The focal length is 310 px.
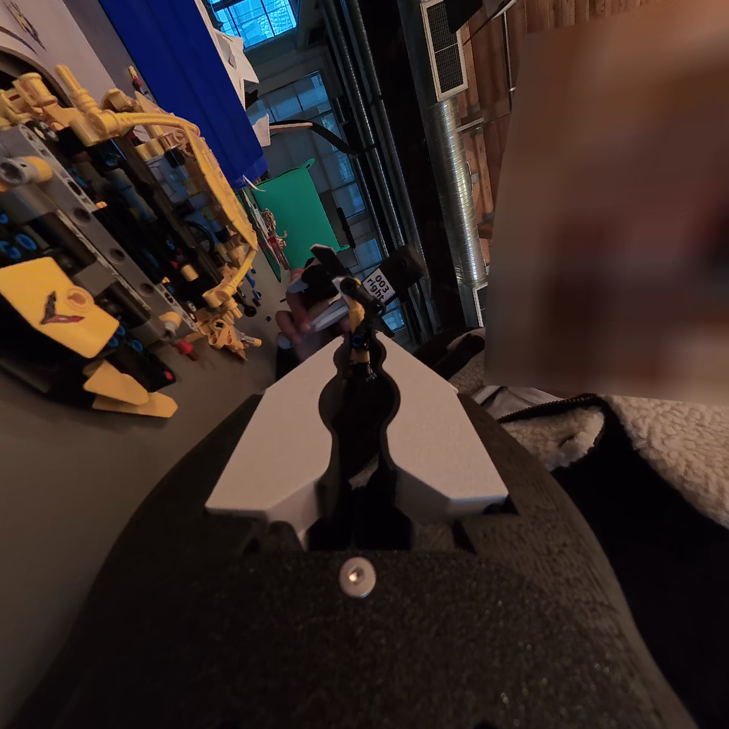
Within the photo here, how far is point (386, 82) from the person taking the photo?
4.53 m

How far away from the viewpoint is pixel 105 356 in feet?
0.36

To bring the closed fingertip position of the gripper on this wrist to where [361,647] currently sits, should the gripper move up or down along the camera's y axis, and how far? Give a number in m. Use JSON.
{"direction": "down", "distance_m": 0.054}

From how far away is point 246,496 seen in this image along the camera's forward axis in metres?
0.07

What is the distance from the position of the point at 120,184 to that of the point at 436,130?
3.99m

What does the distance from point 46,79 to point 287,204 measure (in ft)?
4.40

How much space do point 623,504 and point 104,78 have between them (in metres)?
0.57

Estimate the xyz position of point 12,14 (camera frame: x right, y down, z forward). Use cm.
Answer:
(-19.1, -19.0, 16.6)

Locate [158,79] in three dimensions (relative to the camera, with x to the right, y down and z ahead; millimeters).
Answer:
(-269, -372, 399)

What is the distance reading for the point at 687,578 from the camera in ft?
0.69

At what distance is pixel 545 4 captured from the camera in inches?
98.11

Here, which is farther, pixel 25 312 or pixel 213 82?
pixel 213 82

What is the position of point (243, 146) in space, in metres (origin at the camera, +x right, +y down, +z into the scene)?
(-0.175, -0.316, 0.443)

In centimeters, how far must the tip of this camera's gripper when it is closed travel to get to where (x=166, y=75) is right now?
50.7

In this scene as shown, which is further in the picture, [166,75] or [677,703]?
[166,75]

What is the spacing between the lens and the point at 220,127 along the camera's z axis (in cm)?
43.1

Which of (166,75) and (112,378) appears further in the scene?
(166,75)

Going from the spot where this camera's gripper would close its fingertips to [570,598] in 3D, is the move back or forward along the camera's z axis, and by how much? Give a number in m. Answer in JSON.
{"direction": "back", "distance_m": 0.102}

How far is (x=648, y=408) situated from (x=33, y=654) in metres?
0.35

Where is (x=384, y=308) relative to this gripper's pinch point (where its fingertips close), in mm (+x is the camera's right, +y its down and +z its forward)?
(11, -15, 9)

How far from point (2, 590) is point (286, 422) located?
0.07 metres

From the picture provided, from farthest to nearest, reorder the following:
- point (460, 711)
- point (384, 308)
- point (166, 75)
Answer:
point (166, 75) → point (384, 308) → point (460, 711)

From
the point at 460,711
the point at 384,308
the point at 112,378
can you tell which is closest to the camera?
the point at 460,711

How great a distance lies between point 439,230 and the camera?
16.251ft

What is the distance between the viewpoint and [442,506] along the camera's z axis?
65 mm

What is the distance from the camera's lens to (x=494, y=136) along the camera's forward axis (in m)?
3.64

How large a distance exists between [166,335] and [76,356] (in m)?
0.04
